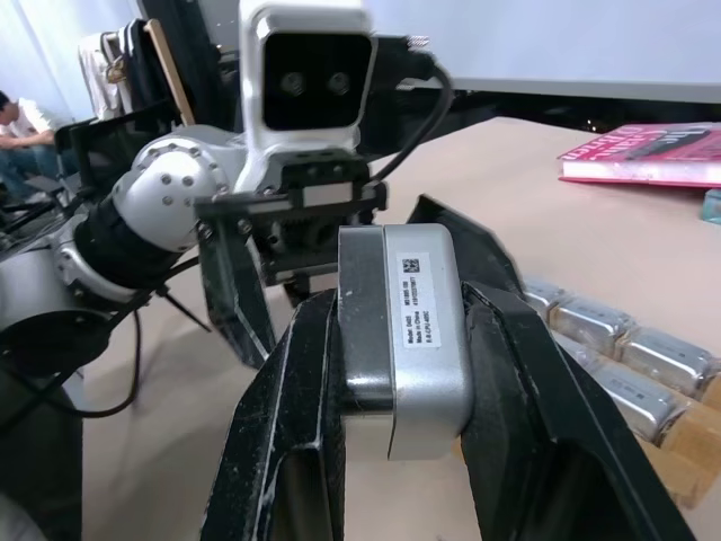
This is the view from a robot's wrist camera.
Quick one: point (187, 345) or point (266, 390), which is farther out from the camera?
point (187, 345)
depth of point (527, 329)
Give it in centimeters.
7.2 centimetres
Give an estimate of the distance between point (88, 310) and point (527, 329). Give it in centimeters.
28.0 centimetres
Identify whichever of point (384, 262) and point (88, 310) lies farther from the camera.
point (88, 310)
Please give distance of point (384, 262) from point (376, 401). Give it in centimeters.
2.9 centimetres
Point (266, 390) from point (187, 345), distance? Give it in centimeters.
37.0 centimetres
